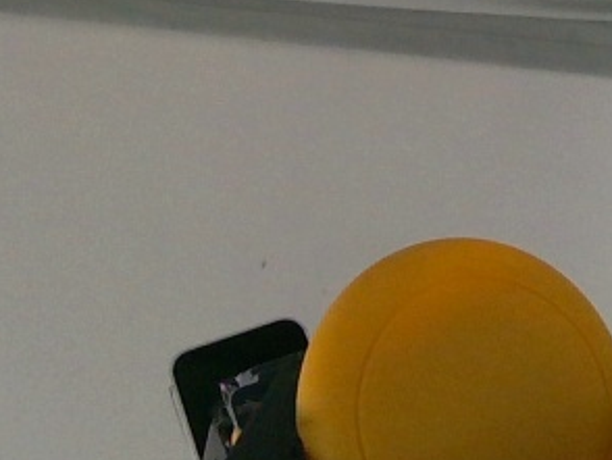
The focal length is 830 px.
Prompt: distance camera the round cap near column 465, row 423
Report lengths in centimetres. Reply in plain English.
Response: About 8.4 cm from the camera.

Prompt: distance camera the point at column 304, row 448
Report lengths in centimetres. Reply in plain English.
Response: About 8.3 cm from the camera.

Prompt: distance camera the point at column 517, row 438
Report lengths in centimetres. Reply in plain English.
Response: About 8.4 cm from the camera.

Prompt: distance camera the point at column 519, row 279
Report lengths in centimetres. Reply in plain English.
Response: About 9.0 cm from the camera.

